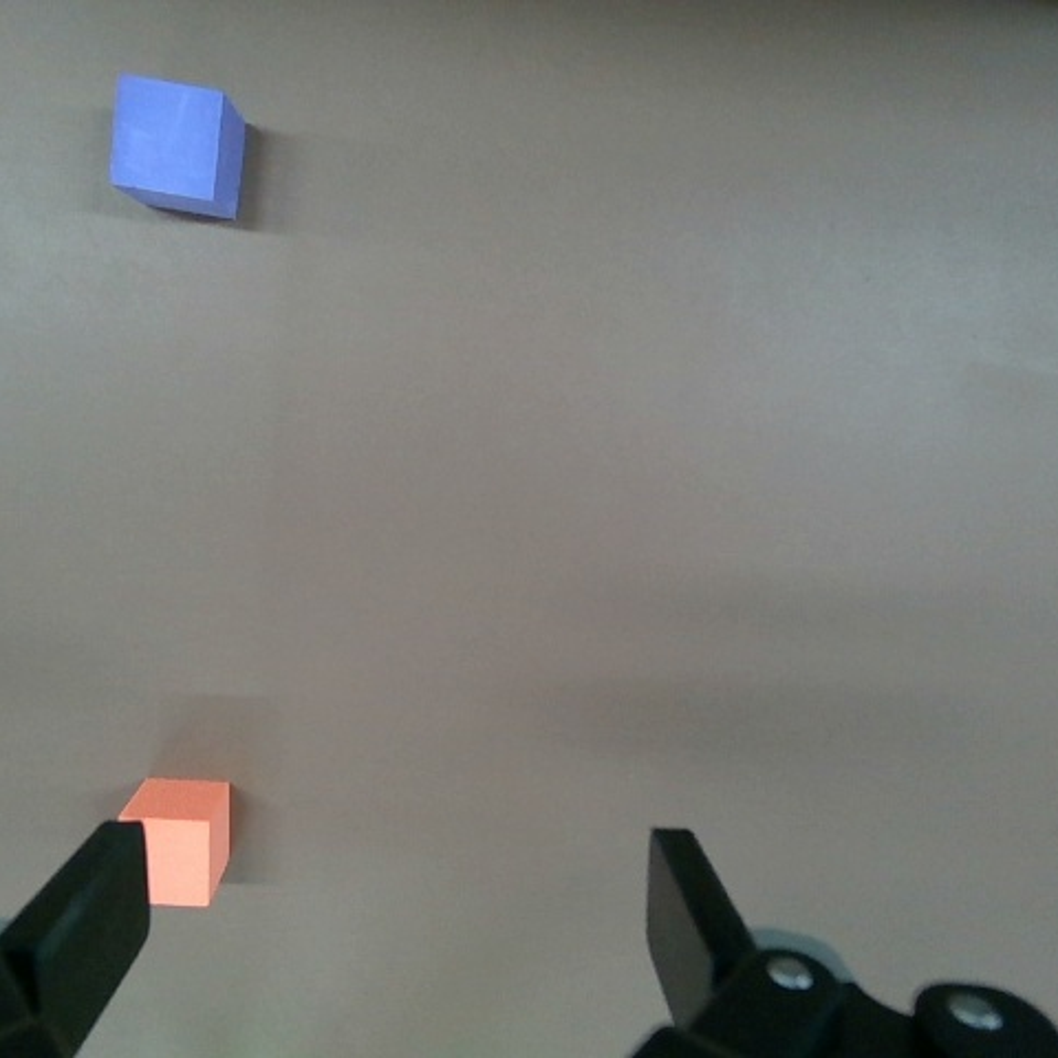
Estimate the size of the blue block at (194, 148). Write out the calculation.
Physical size: about 7.4 cm
Opposite edges: (113, 135), (241, 157)
Size in the image = sqrt((241 - 113)^2 + (157 - 135)^2) = 130 px
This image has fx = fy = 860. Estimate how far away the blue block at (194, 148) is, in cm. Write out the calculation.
Depth = focal length * physical size / size in the image = 860 * 7.4 / 130 = 49.0 cm
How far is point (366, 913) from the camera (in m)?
0.647
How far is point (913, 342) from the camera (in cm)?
58.7
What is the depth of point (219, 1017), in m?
0.659
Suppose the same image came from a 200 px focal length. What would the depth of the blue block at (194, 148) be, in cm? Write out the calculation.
Depth = focal length * physical size / size in the image = 200 * 7.4 / 130 = 11.4 cm
